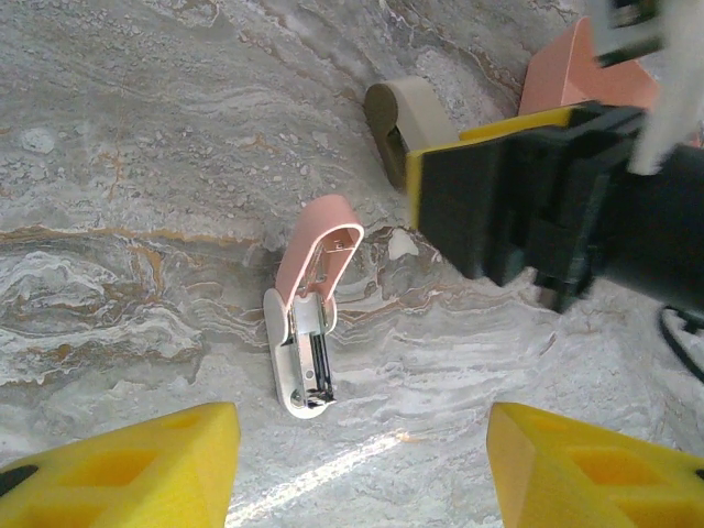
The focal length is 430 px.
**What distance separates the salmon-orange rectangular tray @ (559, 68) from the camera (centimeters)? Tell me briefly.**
The salmon-orange rectangular tray @ (559, 68) has a depth from the camera of 28.7 centimetres.

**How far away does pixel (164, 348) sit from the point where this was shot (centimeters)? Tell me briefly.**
Seen from the camera, pixel (164, 348) lies at a depth of 18.8 centimetres.

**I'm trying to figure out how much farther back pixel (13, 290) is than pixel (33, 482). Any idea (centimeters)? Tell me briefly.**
Pixel (13, 290) is more remote from the camera than pixel (33, 482) by 10.3 centimetres.

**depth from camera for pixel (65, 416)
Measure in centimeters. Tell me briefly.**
Pixel (65, 416) sits 16.8 centimetres from the camera.

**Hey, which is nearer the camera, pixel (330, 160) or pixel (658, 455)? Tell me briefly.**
Between pixel (330, 160) and pixel (658, 455), the lens is nearest to pixel (658, 455).

